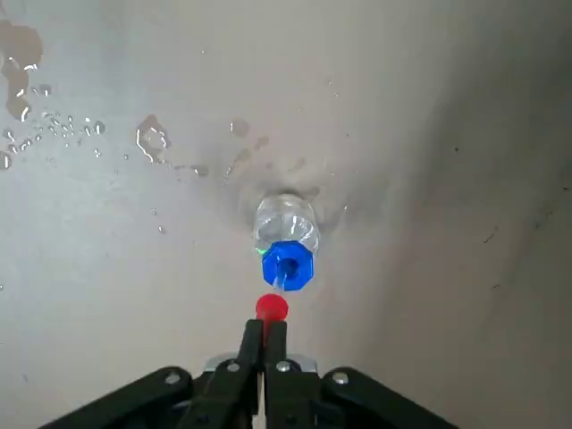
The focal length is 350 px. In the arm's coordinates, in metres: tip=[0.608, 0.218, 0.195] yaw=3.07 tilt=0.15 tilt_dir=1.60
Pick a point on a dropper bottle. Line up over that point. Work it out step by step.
Dropper bottle: at (286, 234)
Where the gripper would land: (273, 264)
Gap right in the picture ≈ 0.009 m
Gap up in the picture ≈ 0.008 m
Picture right, in the arm's axes = (cos(yaw), sin(yaw)) = (cos(3.07), sin(3.07)) = (-0.997, 0.072)
Picture up, in the arm's axes = (-sin(yaw), cos(yaw)) = (-0.072, -0.997)
Move = gap right * picture right + gap up * picture up = 0.009 * (-0.997, 0.072) + 0.008 * (-0.072, -0.997) = (-0.010, -0.007) m
Target = tip + move = (0.608, 0.218) + (-0.010, -0.007) = (0.598, 0.211) m
Distance to move = sqrt((-0.010)^2 + (-0.007)^2) = 0.012 m
Lined up already (within 0.02 m)? 0.012 < 0.02, so yes
